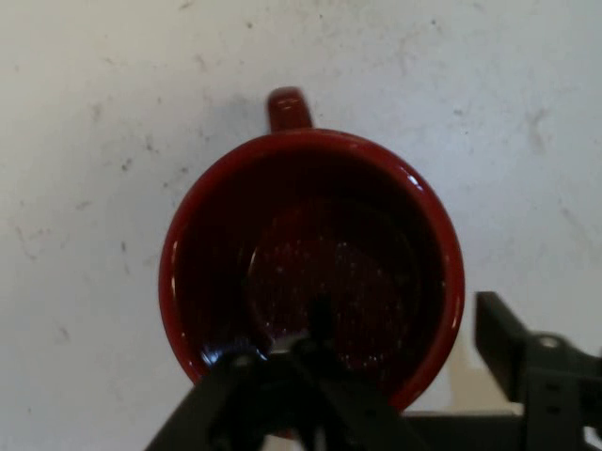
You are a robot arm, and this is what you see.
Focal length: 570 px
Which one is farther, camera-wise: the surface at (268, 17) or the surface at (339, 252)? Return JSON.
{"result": "surface at (268, 17)"}

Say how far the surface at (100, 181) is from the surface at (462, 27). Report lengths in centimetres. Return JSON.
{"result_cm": 19.3}

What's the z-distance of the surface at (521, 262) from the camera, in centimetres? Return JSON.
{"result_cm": 25.5}

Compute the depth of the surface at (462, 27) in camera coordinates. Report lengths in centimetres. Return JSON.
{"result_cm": 27.0}

